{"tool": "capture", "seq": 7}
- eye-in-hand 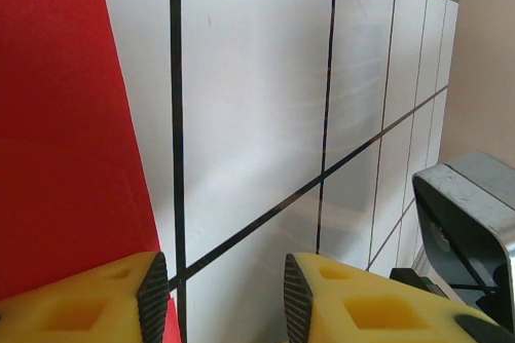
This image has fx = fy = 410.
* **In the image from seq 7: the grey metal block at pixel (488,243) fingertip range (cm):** 7
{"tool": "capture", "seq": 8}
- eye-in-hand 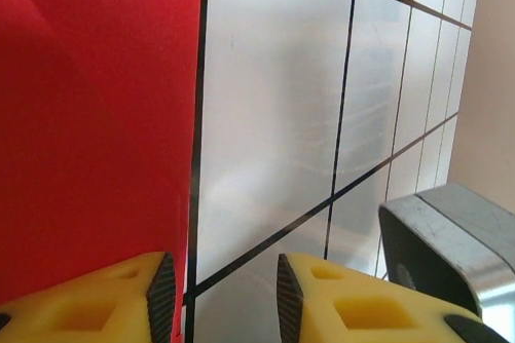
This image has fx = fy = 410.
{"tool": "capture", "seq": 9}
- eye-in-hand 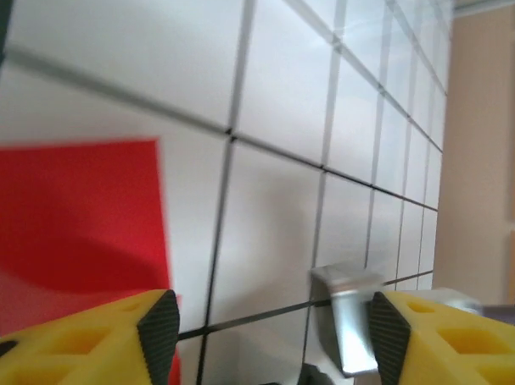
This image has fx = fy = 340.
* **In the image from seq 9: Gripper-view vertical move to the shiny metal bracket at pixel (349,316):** down
